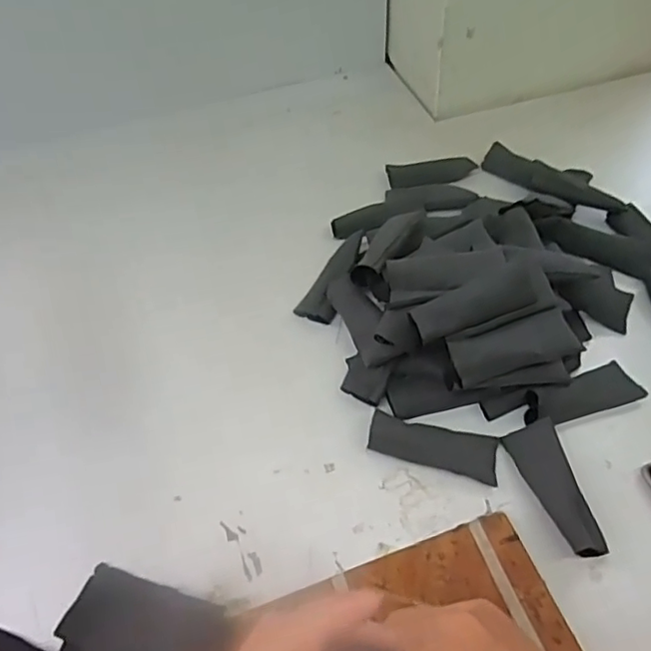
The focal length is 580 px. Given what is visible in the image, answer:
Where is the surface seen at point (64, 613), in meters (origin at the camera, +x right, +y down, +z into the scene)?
(-0.189, 0.208, 0.419)

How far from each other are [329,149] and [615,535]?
53.3 centimetres

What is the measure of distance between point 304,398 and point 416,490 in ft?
0.421

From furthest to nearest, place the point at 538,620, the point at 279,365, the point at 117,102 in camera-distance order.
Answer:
1. the point at 117,102
2. the point at 279,365
3. the point at 538,620

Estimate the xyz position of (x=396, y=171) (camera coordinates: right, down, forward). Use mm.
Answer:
(87, -188, 708)

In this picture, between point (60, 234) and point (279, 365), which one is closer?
point (279, 365)

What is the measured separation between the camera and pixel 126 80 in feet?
2.918

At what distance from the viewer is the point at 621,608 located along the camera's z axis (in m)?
0.402

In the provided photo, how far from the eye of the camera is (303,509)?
0.466 meters

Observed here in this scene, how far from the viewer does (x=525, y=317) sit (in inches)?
19.05

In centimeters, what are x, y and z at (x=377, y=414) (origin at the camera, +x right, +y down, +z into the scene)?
(4.4, 7.5, 48.6)

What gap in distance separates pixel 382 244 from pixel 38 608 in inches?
16.10

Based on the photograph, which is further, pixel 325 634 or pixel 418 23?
pixel 418 23

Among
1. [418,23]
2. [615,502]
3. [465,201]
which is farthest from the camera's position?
[418,23]

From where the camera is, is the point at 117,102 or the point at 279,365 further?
the point at 117,102

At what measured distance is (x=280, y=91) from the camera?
2.915 ft

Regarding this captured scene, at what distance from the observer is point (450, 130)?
30.52 inches

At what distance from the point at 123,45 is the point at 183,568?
77.2 cm

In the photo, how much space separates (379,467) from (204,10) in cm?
76.5

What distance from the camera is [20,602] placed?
43.9cm

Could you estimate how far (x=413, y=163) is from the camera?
71.5 cm

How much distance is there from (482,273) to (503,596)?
9.71 inches

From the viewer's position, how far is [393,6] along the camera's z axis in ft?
2.683
